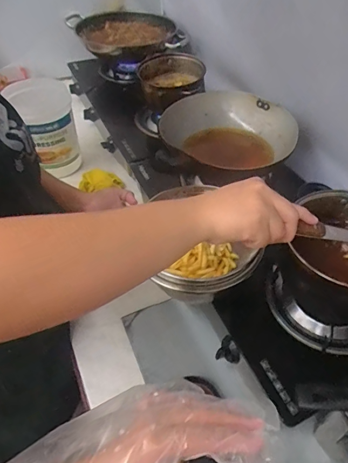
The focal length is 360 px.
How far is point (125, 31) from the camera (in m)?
1.190
